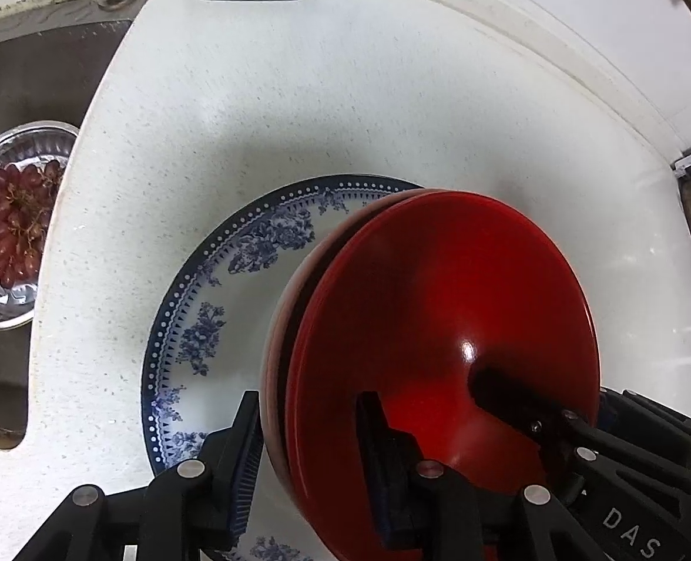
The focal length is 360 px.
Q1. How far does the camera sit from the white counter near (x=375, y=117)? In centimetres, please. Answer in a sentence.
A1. The white counter near (x=375, y=117) sits 22.4 centimetres from the camera.

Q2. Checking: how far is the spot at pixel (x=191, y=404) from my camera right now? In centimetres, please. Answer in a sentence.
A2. The estimated depth of the spot at pixel (x=191, y=404) from the camera is 12.9 centimetres.

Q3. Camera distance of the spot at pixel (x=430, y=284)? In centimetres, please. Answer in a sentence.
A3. The spot at pixel (x=430, y=284) lies at roughly 13.4 centimetres from the camera.

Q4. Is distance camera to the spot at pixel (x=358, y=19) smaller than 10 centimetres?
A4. Nope

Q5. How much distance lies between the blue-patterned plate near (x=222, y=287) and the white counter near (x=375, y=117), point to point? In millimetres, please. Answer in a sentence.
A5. Going straight from the blue-patterned plate near (x=222, y=287) to the white counter near (x=375, y=117) covers 155 millimetres.

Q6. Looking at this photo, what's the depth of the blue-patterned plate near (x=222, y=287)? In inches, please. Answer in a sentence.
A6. The blue-patterned plate near (x=222, y=287) appears at a camera distance of 5.6 inches.

